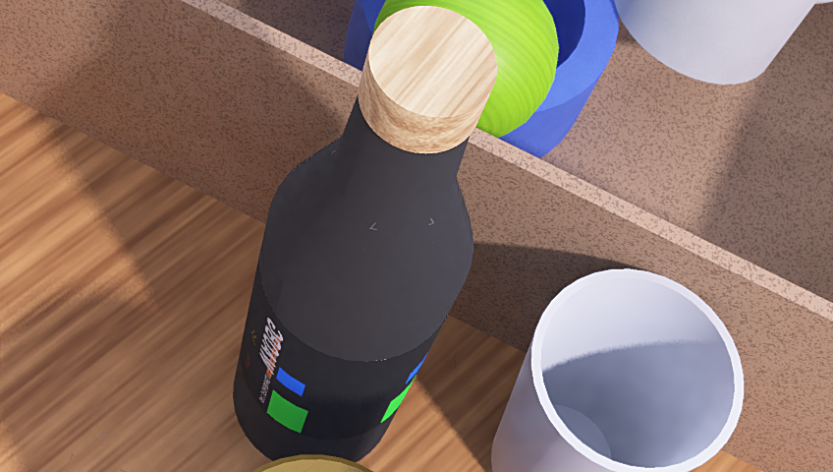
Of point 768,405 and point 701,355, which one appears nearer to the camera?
point 701,355

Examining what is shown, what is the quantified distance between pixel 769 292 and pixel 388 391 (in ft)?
0.405

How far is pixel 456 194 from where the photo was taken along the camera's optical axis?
1.270 feet

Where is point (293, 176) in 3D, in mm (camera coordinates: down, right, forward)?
(-17, -35, 407)

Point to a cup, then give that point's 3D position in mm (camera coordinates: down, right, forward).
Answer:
(622,382), at (52, 74, 520)

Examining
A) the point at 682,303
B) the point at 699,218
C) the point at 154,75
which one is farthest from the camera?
the point at 699,218

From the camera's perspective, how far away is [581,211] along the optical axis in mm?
461

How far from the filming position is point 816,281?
59.4 centimetres

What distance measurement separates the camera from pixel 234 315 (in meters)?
0.545

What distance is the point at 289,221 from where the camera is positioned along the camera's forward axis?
397mm

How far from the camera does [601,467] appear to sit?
44.0 centimetres

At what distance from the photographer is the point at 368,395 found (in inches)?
17.81

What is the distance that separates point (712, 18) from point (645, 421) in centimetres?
15.2

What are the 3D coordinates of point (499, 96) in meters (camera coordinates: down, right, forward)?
(-0.047, 0.028, 0.488)

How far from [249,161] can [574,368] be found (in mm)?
139

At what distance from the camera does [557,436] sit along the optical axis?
1.456 feet

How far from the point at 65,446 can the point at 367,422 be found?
113 millimetres

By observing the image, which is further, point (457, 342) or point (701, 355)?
point (457, 342)
